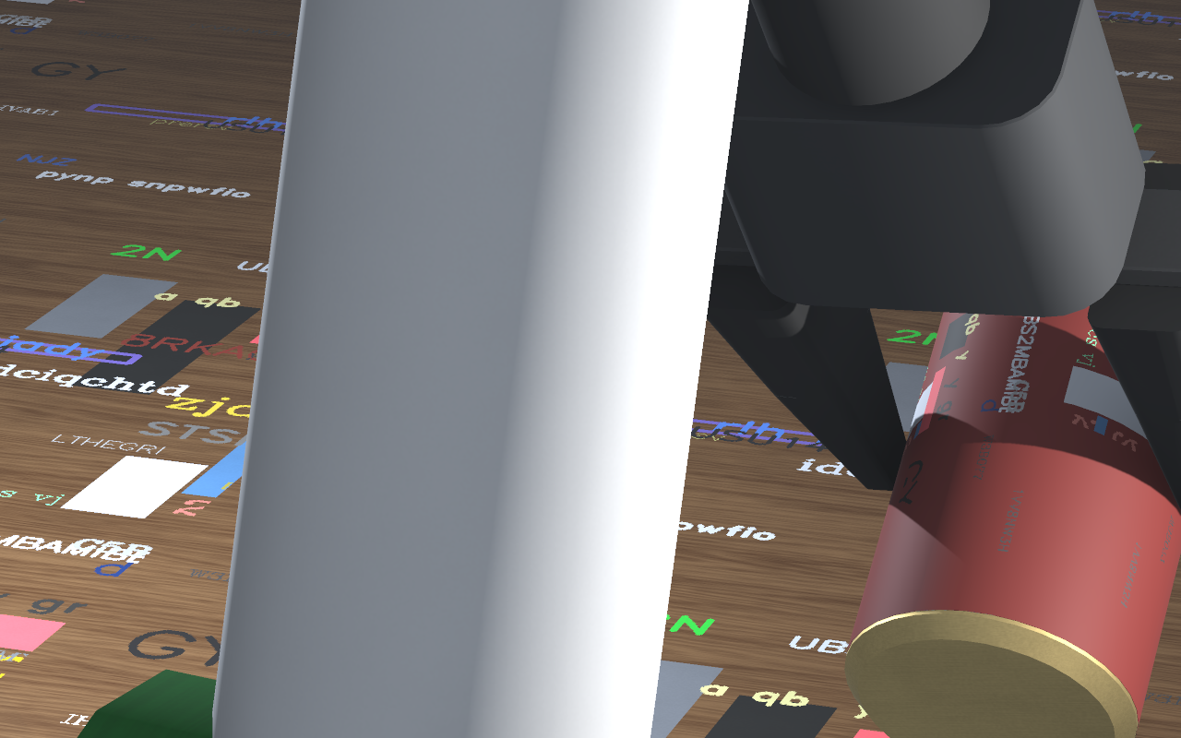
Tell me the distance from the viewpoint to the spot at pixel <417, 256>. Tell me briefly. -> About 887mm.
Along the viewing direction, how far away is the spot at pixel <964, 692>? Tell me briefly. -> It's roughly 1136mm from the lens.
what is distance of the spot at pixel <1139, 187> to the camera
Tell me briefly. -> Around 1087mm.
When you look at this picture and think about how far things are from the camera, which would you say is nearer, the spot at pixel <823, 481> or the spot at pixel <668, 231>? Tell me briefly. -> The spot at pixel <668, 231>.
